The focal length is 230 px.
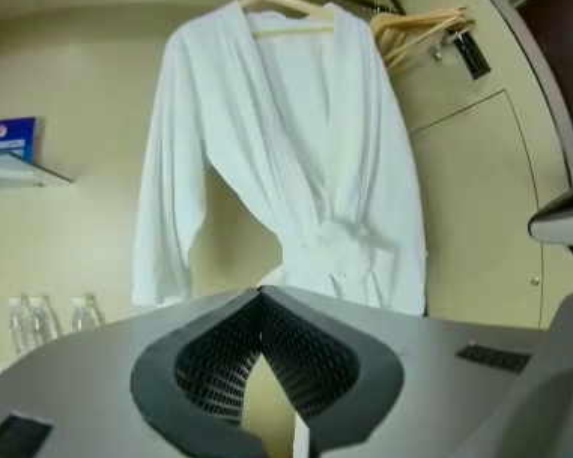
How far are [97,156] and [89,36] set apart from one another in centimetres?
42.5

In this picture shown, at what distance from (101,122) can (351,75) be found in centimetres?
61.3

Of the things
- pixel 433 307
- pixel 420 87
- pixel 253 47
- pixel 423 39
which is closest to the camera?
pixel 253 47

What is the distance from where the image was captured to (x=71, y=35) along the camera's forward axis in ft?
1.13

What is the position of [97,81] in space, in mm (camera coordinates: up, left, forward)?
(383, 526, 411)

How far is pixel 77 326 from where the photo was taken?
0.41m

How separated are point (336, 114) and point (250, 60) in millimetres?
191

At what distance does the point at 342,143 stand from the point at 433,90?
598mm

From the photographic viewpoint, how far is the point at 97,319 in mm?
444

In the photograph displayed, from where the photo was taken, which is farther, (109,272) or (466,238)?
(466,238)

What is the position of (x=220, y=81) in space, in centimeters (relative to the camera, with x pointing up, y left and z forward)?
(26.0, 11.6, 33.6)

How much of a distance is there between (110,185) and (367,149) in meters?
0.57

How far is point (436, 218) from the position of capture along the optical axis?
0.77 meters

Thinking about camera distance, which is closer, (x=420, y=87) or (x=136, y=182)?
(x=136, y=182)

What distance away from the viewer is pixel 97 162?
0.43m

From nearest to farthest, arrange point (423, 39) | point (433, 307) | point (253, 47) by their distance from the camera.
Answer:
point (253, 47), point (423, 39), point (433, 307)

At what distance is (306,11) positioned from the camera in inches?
14.42

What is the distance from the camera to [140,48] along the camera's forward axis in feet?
1.49

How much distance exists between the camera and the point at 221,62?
335 millimetres

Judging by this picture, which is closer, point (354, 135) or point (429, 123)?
point (354, 135)

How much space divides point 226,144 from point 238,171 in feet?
0.17

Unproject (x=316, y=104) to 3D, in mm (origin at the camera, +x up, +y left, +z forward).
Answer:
(222, -59, 369)

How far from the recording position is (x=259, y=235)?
615 millimetres
